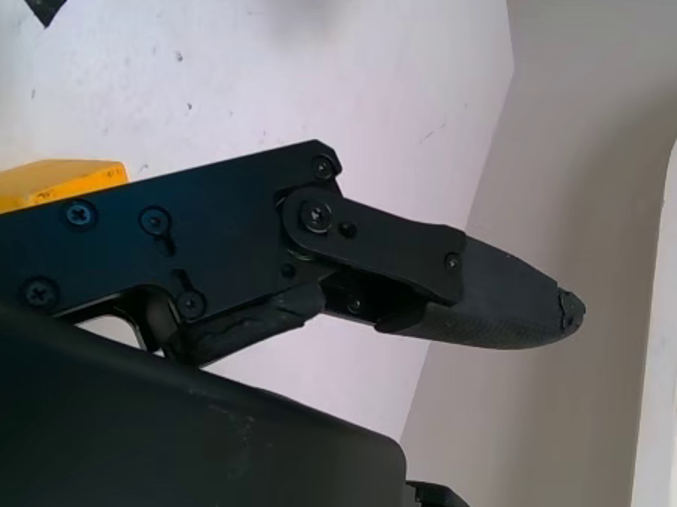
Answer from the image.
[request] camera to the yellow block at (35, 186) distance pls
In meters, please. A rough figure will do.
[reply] 0.21 meters
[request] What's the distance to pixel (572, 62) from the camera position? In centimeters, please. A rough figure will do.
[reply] 93 centimeters
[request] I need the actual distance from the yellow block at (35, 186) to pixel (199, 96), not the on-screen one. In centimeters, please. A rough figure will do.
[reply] 14 centimeters
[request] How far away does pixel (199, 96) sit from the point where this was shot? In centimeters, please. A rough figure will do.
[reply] 33 centimeters
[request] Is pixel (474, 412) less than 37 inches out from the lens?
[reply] yep
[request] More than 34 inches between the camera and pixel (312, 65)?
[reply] nope
